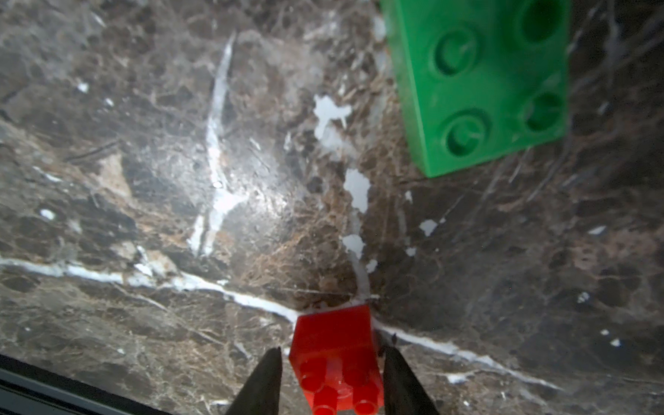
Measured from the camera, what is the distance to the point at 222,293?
0.347 ft

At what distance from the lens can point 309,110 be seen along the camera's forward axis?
3.10 inches

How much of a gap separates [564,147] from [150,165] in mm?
135

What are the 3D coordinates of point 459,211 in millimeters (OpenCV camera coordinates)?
(44, 1, 87)

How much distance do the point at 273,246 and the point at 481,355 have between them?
0.101 metres

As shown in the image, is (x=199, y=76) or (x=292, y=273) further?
(x=292, y=273)

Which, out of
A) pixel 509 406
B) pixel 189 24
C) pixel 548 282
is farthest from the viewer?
pixel 509 406

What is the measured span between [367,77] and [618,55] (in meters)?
0.067

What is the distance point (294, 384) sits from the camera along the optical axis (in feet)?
0.405

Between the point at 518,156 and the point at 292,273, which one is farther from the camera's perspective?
the point at 292,273

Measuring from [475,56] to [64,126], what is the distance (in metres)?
0.124

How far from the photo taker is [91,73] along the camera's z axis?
0.078 meters

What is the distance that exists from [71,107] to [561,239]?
6.75 inches

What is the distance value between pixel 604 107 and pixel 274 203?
0.104 metres

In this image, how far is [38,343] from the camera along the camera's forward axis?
0.409 ft

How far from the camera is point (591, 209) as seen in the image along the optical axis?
8.4 cm

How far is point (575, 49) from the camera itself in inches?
2.74

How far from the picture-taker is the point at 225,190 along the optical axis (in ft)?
0.294

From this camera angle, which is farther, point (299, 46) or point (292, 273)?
point (292, 273)

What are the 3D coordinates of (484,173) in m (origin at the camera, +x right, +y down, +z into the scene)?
(0.050, -0.010, 0.082)

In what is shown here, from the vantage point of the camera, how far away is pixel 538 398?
117mm

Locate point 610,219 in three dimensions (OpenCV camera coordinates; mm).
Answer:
(94, 4, 85)

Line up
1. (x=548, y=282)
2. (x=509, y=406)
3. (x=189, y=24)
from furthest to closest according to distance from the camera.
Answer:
(x=509, y=406), (x=548, y=282), (x=189, y=24)
